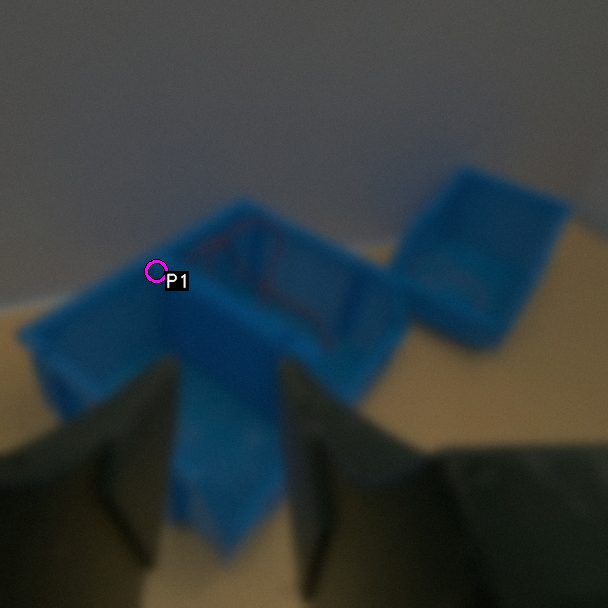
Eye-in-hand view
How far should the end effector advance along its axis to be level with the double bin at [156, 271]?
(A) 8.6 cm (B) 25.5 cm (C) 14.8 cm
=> B
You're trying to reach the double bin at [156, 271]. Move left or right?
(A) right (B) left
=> B
